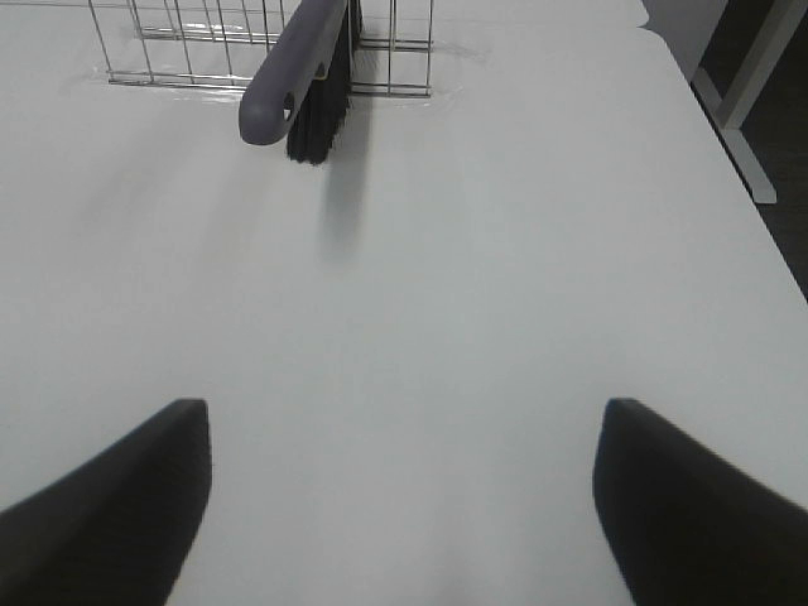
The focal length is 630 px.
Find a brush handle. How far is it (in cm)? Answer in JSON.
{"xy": [298, 59], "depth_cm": 38.9}
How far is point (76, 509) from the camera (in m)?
0.079
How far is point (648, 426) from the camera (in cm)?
10.4
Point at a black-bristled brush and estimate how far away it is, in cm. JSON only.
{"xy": [296, 97], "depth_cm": 37.5}
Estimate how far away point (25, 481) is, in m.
0.346
